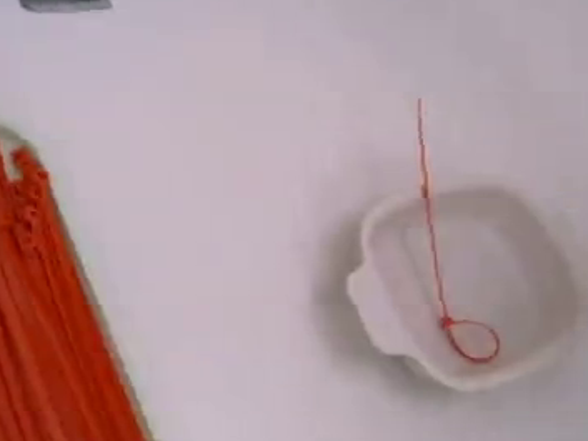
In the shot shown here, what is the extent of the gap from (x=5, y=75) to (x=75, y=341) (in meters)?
0.186

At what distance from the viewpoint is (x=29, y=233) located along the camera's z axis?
0.356 meters

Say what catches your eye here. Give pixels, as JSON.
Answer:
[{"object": "tie", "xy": [437, 252]}]

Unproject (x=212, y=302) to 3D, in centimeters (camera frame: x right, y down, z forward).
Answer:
(-5.1, 5.1, 39.9)

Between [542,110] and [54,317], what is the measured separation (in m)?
0.531

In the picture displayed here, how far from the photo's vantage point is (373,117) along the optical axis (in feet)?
1.817

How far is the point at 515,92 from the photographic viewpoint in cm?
67.2

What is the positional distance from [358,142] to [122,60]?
0.632 feet

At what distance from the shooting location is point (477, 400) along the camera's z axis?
0.452 m

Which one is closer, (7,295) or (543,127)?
(7,295)

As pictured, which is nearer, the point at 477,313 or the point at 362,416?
the point at 362,416

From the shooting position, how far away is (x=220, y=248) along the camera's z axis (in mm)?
421

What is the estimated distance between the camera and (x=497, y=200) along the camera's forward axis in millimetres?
525

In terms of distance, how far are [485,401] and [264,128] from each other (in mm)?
254

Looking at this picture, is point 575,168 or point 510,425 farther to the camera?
point 575,168

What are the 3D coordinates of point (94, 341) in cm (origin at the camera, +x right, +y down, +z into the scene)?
(-10.8, 6.6, 34.5)

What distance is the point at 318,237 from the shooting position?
1.517 feet

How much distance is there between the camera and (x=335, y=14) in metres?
0.603
